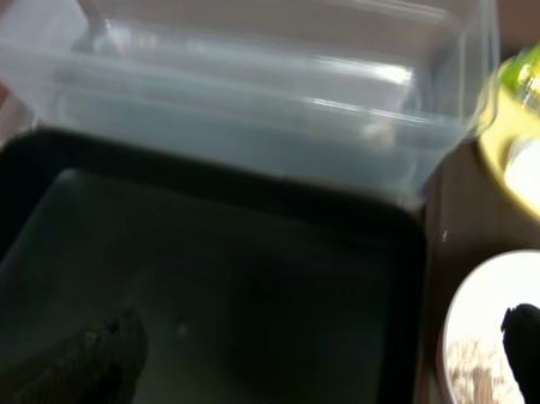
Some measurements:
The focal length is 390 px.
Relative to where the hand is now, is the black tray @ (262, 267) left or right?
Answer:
left
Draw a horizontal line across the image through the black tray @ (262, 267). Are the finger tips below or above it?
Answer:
In the image, the finger tips are below the black tray @ (262, 267).
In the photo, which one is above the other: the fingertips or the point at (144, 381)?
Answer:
The fingertips appear above the point at (144, 381) in the photo.
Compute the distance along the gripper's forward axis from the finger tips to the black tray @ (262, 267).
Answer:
5.4 inches more.
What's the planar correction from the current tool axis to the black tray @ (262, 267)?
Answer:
You'd move 1.5 inches left and 3.4 inches down.
